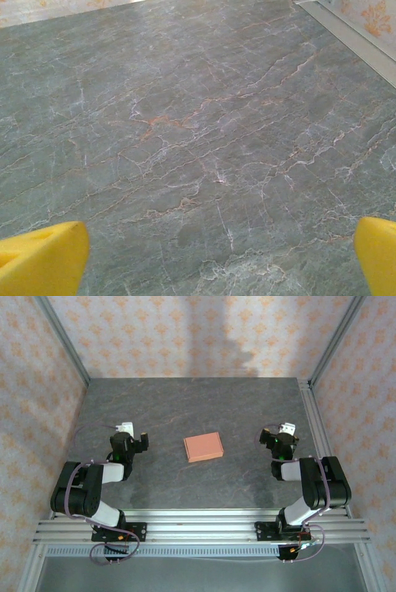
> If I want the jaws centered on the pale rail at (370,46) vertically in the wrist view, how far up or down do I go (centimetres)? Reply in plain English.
Estimate: 2.9 centimeters up.
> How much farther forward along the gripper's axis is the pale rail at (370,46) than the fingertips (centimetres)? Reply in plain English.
Around 24.5 centimeters to go.
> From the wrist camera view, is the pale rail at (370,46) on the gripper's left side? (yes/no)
No.
